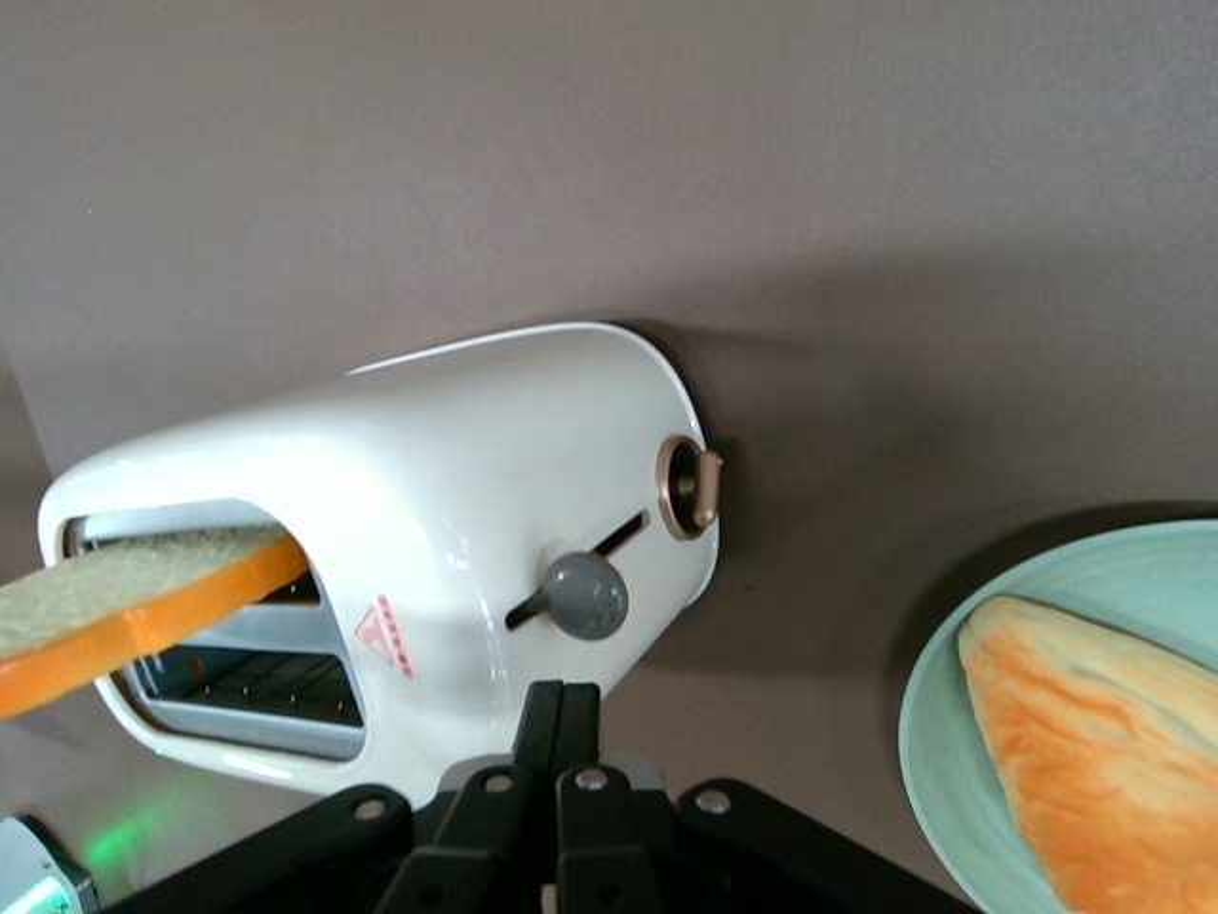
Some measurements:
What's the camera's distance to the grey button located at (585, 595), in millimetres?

Roughly 187 millimetres.

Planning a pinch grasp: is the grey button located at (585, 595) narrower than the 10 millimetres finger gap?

No.

